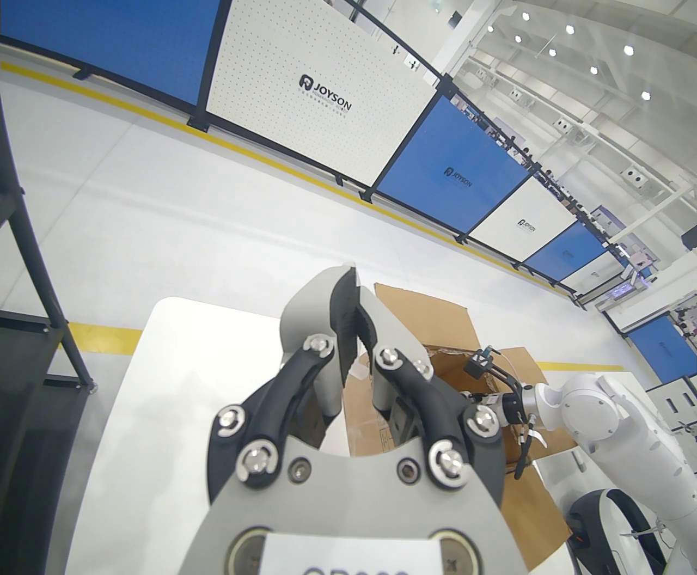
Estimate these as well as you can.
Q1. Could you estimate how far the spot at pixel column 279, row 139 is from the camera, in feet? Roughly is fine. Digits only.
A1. 7

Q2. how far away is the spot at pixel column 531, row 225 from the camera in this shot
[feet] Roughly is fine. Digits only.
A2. 10

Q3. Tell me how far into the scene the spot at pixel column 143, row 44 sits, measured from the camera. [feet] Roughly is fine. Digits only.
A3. 5

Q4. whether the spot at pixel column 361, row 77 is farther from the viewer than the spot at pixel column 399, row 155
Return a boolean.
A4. False

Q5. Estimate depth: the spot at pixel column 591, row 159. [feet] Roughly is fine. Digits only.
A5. 14

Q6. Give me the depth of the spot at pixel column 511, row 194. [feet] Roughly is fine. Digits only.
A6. 9

